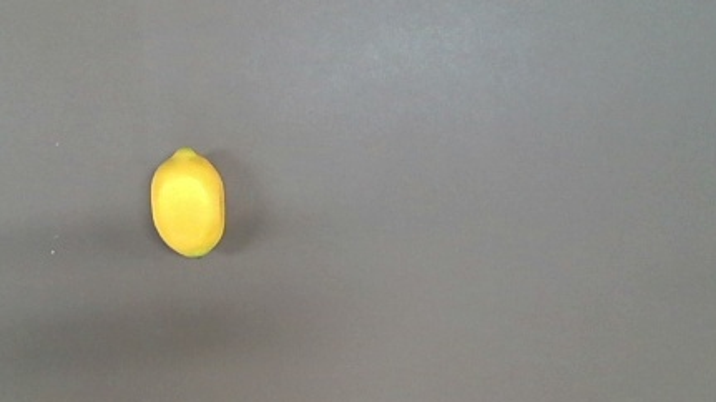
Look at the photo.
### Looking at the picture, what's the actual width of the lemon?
58 millimeters

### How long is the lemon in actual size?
89 millimeters

